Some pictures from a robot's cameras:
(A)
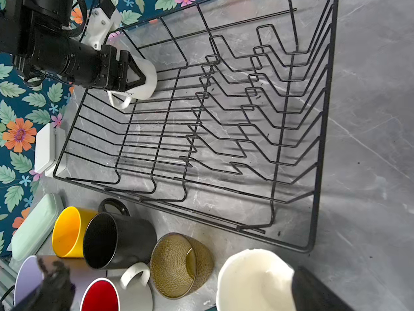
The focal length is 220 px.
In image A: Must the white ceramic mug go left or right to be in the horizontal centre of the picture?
Right
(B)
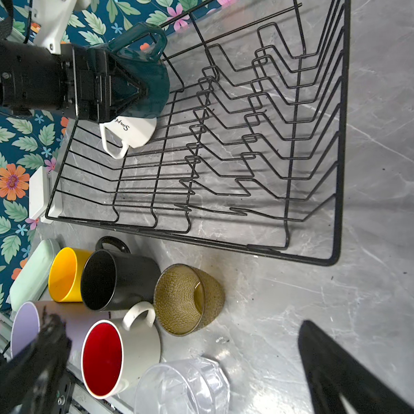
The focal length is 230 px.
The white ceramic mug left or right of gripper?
Left
